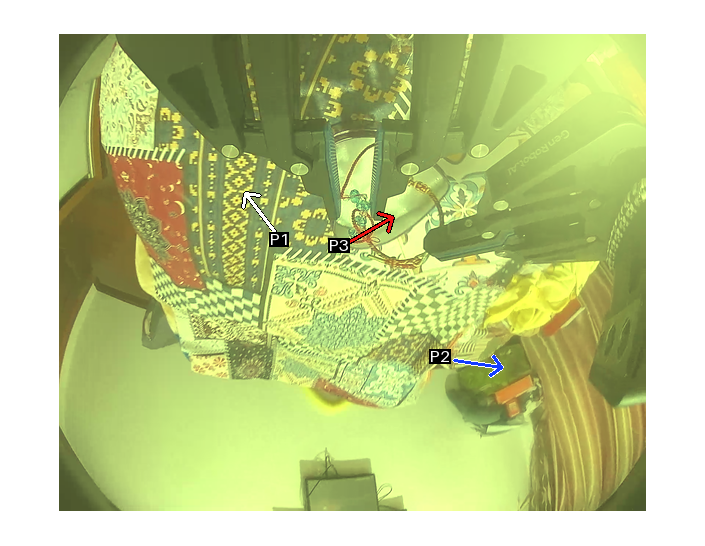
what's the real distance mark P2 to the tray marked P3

approx. 1.556 meters

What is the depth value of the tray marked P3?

approx. 0.187 meters

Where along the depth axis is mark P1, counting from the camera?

approx. 0.164 meters

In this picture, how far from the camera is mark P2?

approx. 1.211 meters

